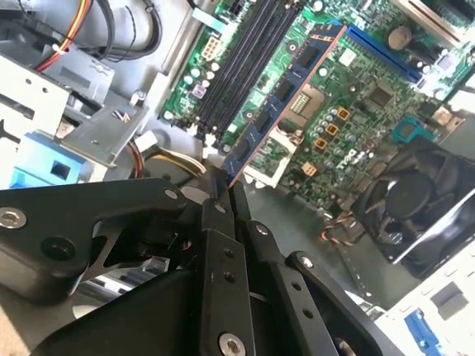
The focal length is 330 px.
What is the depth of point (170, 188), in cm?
11.4
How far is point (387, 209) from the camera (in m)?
0.29
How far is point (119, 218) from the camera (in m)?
0.09
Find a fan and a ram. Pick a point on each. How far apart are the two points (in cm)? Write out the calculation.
Fan: at (421, 203), depth ≈ 26.1 cm
Ram: at (280, 103), depth ≈ 14.5 cm
Difference in the image plane ≈ 14.7 cm
Depth difference = 26.1 − 14.5 = 11.6 cm
Straight-line distance = √(difference in the image plane² + depth difference²) = √(14.7² + 11.6²) = 18.7 cm
